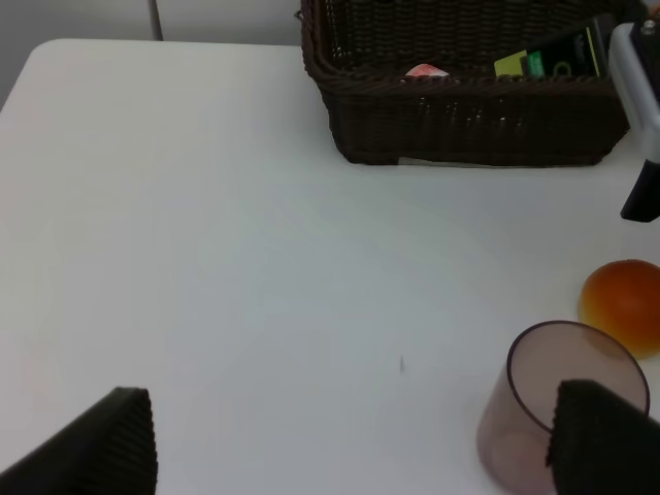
Which lies at a shorter distance from the camera: the point at (425, 443) or the point at (364, 195)?
point at (425, 443)
The point at (407, 368) — depth (m)? A rough figure will do. Number only.
0.42
Compute the depth difference, the point at (532, 168) minus the point at (135, 361). Measure in m. A rough figure will do. Number only.
0.14
depth from camera for the point at (55, 77)
Measure in m. A rough figure will do. Number only.
0.60
Is the point at (103, 123) nearer than 0.2 m to the camera or not?
Nope.
